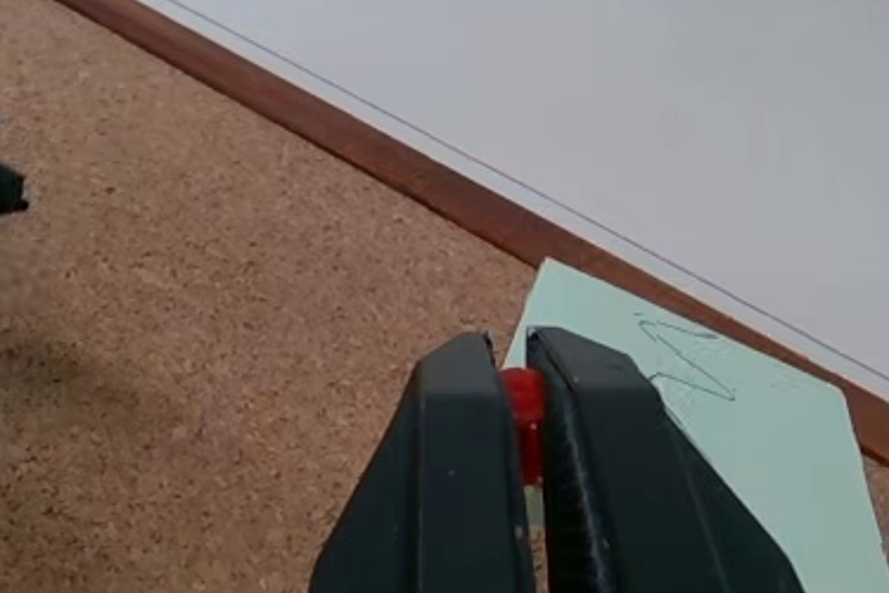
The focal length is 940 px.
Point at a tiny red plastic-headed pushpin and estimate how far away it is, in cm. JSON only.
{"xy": [527, 385], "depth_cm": 9.1}
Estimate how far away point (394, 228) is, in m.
0.240
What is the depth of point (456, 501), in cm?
6.8
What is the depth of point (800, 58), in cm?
39.0
